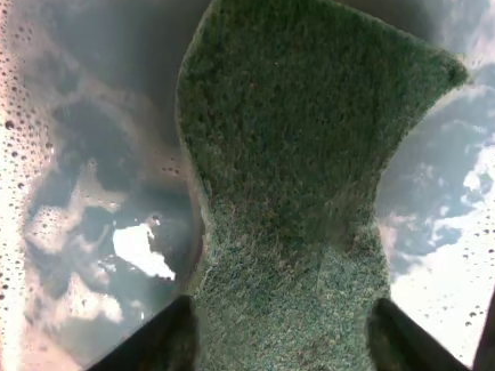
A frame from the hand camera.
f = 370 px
**Question:** For the TCP to reach the green sponge, what translation is needed in the TCP frame?
**Answer:** 7 mm right, 54 mm up and 22 mm forward

